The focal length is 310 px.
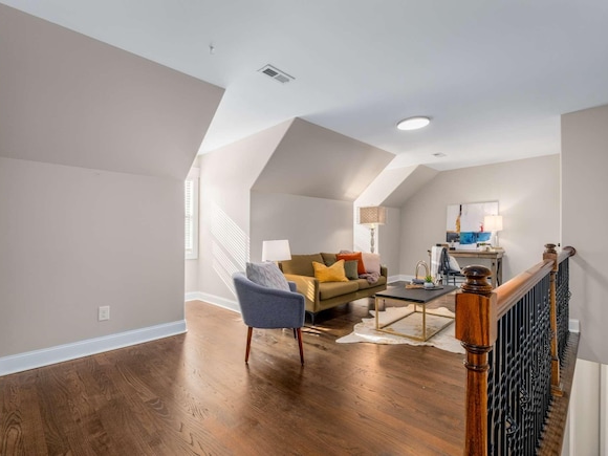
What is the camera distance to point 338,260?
4.89 metres

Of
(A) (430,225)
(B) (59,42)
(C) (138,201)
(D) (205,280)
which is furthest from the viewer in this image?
(A) (430,225)

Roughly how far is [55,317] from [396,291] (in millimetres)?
3510

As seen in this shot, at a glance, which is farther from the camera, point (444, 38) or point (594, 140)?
point (594, 140)

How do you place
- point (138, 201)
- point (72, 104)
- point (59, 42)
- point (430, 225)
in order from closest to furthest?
point (59, 42)
point (72, 104)
point (138, 201)
point (430, 225)

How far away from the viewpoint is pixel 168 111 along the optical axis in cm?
295

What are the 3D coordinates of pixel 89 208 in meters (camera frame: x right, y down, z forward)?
(-2.07, -0.19, 3.02)

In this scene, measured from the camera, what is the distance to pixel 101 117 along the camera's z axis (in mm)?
2720

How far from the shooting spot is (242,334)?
355 cm

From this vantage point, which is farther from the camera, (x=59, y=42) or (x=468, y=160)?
(x=468, y=160)

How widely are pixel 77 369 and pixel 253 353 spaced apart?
4.86 feet

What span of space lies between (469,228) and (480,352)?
614 cm

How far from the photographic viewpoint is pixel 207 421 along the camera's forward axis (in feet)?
6.32

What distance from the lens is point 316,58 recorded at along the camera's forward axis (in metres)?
2.45

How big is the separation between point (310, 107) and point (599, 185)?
325 centimetres

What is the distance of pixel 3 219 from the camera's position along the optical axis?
259 centimetres

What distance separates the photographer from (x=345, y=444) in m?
1.70

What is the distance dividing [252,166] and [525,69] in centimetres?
316

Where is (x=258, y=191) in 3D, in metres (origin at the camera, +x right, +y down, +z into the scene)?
(-0.66, -0.53, 4.51)

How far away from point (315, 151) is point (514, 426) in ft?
12.4

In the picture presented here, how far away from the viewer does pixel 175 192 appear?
3.61 meters

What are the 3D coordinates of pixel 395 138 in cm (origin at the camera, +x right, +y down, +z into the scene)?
(136, -132, 456)

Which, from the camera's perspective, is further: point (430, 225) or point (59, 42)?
point (430, 225)
